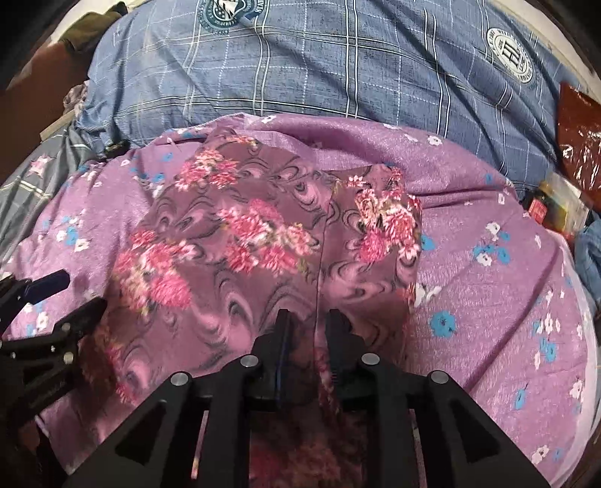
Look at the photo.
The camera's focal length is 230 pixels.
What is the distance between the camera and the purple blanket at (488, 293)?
6.3 in

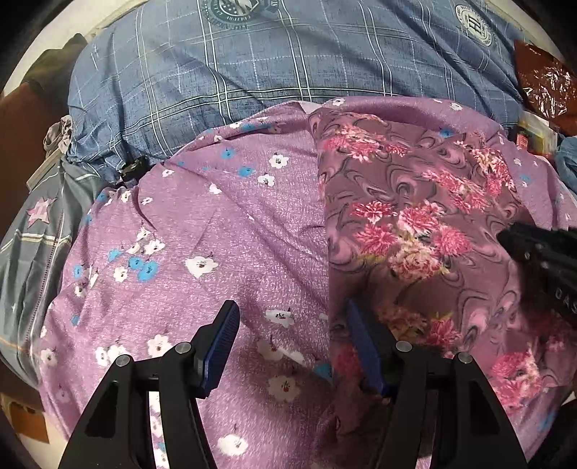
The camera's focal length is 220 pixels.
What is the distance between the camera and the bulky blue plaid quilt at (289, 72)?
11.9 in

